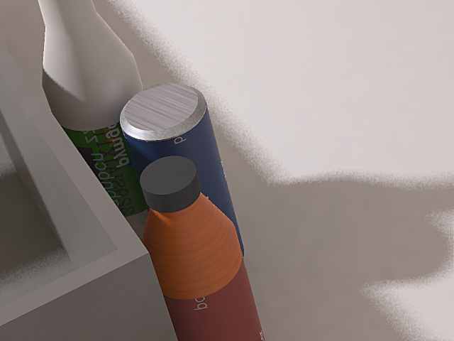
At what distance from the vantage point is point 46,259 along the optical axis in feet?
2.85

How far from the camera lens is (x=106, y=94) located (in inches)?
30.15

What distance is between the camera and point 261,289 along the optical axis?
2.662 feet

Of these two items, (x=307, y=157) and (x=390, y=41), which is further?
(x=390, y=41)

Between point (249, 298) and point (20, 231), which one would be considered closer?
point (249, 298)

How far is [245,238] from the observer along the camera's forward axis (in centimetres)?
84.9

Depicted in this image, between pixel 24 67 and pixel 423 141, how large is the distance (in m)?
0.35

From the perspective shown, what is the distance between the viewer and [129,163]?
2.633 feet

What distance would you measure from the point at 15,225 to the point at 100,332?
29.4 cm

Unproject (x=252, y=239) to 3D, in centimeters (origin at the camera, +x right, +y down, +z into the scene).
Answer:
(1.7, 4.6, 84.8)

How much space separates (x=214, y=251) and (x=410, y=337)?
15.7cm

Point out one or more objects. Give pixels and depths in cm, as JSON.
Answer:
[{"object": "bottle", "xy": [196, 257], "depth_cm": 66.6}]

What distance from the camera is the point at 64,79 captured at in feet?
2.50

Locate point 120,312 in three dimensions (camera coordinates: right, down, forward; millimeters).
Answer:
(-52, 70, 621)

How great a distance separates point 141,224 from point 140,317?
210 millimetres

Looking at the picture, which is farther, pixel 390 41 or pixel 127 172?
pixel 390 41

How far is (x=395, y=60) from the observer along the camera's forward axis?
0.96 metres

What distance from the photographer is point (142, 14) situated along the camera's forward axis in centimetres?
107.9
